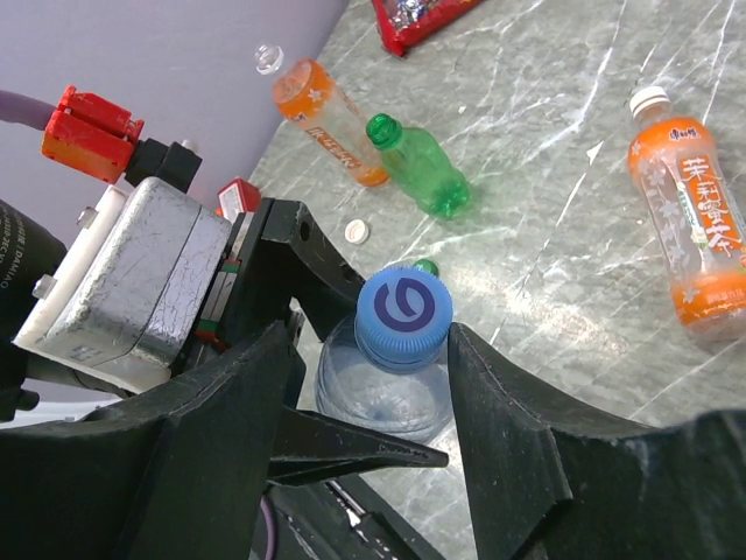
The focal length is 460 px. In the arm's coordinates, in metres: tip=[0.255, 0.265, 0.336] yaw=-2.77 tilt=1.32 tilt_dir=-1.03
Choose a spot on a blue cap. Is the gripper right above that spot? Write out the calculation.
Blue cap: at (405, 306)
Going straight down, the gripper lands at: (577, 417)
Gap right in the picture ≈ 0.015 m, ignoring height (the point only appears left of the landing spot because of the viewpoint)
Gap up in the picture ≈ 0.007 m
Picture right, in the arm's axes = (cos(yaw), sin(yaw)) = (cos(-2.77), sin(-2.77)) = (-0.932, -0.363)
Picture up, in the arm's axes = (-sin(yaw), cos(yaw)) = (0.363, -0.932)
Move = gap right × picture right + gap up × picture up = 0.015 × (-0.932, -0.363) + 0.007 × (0.363, -0.932) = (-0.011, -0.012) m
New position = tip + move = (0.255, 0.265) + (-0.011, -0.012) = (0.244, 0.253) m
Length of the move = √((-0.011)² + (-0.012)²) = 0.016 m
Lined up (within 0.02 m)? 0.016 < 0.02, so yes
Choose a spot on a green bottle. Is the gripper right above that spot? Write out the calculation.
Green bottle: at (415, 162)
Going straight down, the gripper lands at: (577, 417)
Gap right in the picture ≈ -0.089 m
Gap up in the picture ≈ 0.229 m
Picture right, in the arm's axes = (cos(yaw), sin(yaw)) = (cos(-2.77), sin(-2.77)) = (-0.932, -0.363)
Picture up, in the arm's axes = (-sin(yaw), cos(yaw)) = (0.363, -0.932)
Move = gap right × picture right + gap up × picture up = -0.089 × (-0.932, -0.363) + 0.229 × (0.363, -0.932) = (0.166, -0.181) m
New position = tip + move = (0.255, 0.265) + (0.166, -0.181) = (0.421, 0.084) m
Length of the move = √(0.166² + (-0.181)²) = 0.246 m
Lined up (within 0.02 m)? 0.246 ≥ 0.02, so no
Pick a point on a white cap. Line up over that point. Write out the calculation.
White cap: at (648, 96)
Going straight down, the gripper lands at: (577, 417)
Gap right in the picture ≈ 0.111 m
Gap up in the picture ≈ 0.266 m
Picture right, in the arm's axes = (cos(yaw), sin(yaw)) = (cos(-2.77), sin(-2.77)) = (-0.932, -0.363)
Picture up, in the arm's axes = (-sin(yaw), cos(yaw)) = (0.363, -0.932)
Move = gap right × picture right + gap up × picture up = 0.111 × (-0.932, -0.363) + 0.266 × (0.363, -0.932) = (-0.007, -0.288) m
New position = tip + move = (0.255, 0.265) + (-0.007, -0.288) = (0.248, -0.023) m
Length of the move = √((-0.007)² + (-0.288)²) = 0.288 m
Already lined up (within 0.02 m)? 0.288 ≥ 0.02, so no
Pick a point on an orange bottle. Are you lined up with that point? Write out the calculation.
Orange bottle: at (309, 98)
Going straight down, the gripper lands at: (577, 417)
Gap right in the picture ≈ -0.175 m
Gap up in the picture ≈ 0.302 m
Picture right, in the arm's axes = (cos(yaw), sin(yaw)) = (cos(-2.77), sin(-2.77)) = (-0.932, -0.363)
Picture up, in the arm's axes = (-sin(yaw), cos(yaw)) = (0.363, -0.932)
Move = gap right × picture right + gap up × picture up = -0.175 × (-0.932, -0.363) + 0.302 × (0.363, -0.932) = (0.273, -0.218) m
New position = tip + move = (0.255, 0.265) + (0.273, -0.218) = (0.528, 0.047) m
Length of the move = √(0.273² + (-0.218)²) = 0.349 m
Lined up (within 0.02 m)? 0.349 ≥ 0.02, so no
